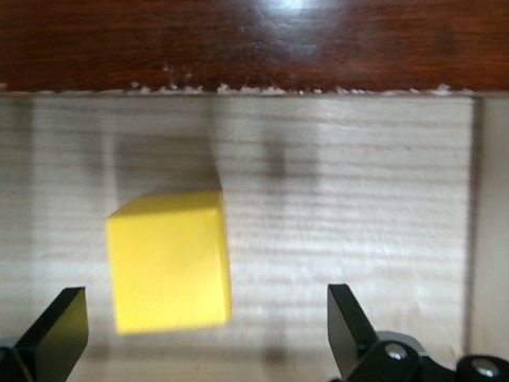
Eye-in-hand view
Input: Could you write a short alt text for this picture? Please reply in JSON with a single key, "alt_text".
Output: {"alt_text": "A yellow block on a pale wood-grain surface below a dark reddish-brown wooden edge, with black gripper fingers at the bottom."}
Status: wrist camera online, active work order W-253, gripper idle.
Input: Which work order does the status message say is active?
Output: W-253
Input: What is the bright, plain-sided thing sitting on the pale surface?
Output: A yellow block
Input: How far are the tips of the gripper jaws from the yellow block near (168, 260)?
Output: 0.9 inches
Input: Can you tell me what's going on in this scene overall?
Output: A yellow block rests on a light, wood-grained surface, with a dark reddish-brown wooden edge running across the top of the view. Two black gripper fingers reach in from the bottom, and nothing is held between them.
